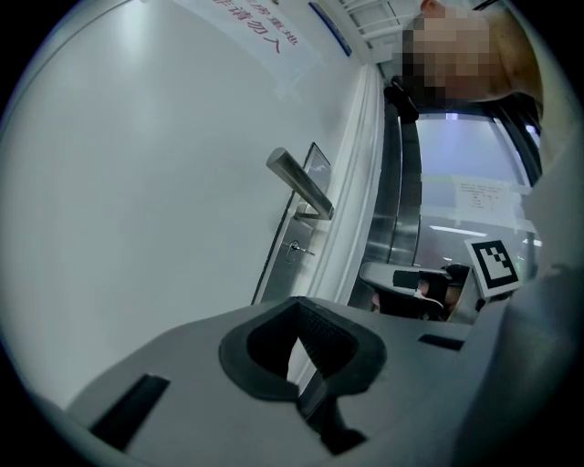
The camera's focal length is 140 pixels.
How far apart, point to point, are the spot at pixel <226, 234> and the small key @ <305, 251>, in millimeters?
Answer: approx. 137 millimeters
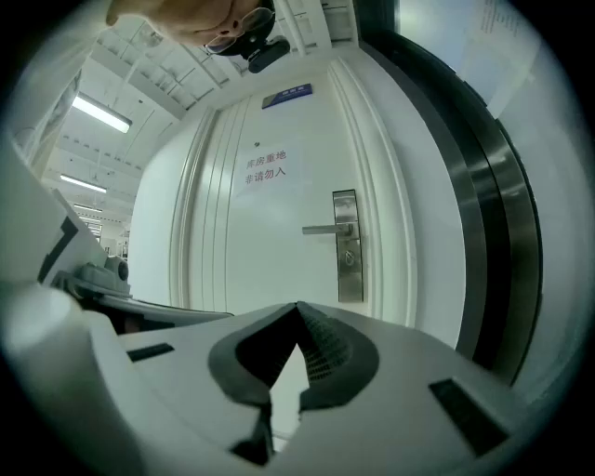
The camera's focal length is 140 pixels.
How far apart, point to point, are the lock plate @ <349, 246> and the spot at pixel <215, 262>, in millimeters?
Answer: approx. 533 millimeters
